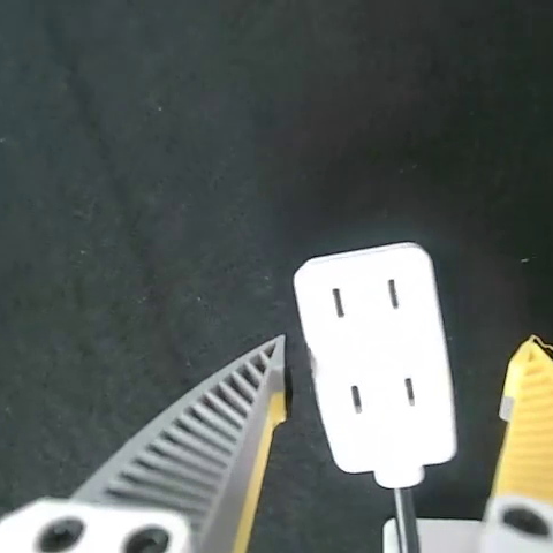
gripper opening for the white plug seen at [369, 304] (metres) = 0.03
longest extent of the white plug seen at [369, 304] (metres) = 0.05
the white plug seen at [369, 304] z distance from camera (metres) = 0.11
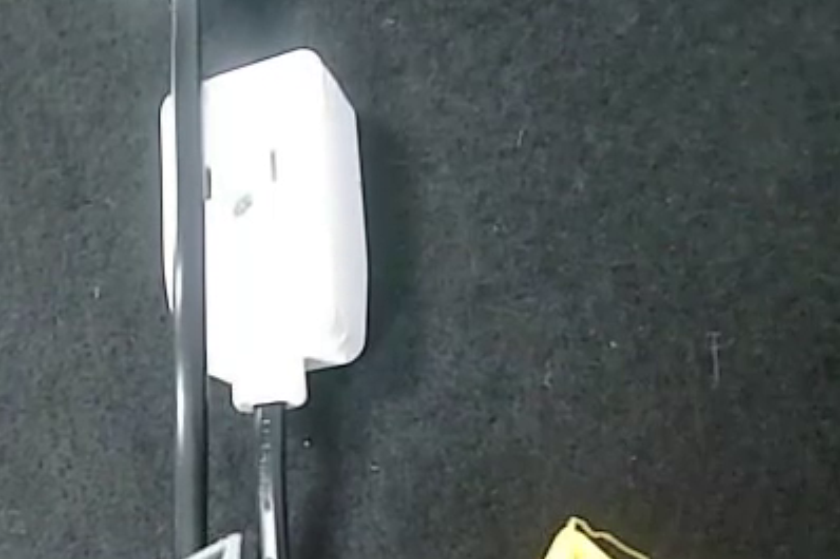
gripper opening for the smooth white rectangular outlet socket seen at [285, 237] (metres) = 0.03
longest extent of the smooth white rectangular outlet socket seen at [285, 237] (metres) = 0.06
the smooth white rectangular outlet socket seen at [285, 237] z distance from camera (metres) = 0.15
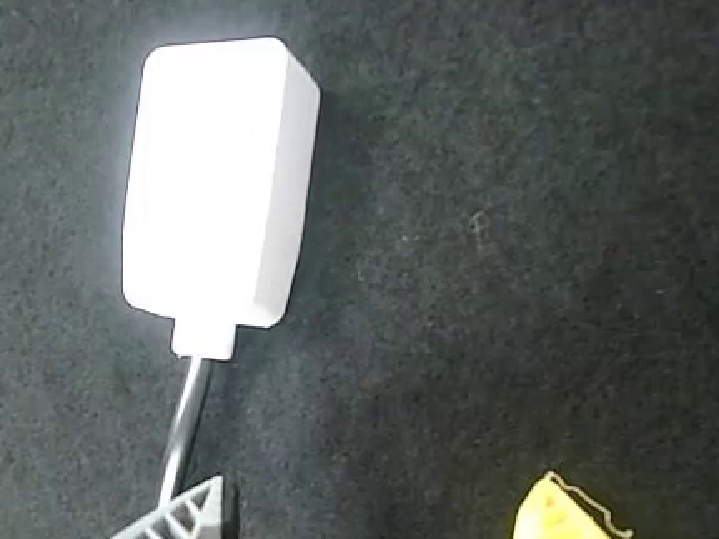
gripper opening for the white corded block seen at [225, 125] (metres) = 0.03
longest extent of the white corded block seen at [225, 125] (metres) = 0.06
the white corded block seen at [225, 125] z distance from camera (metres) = 0.14
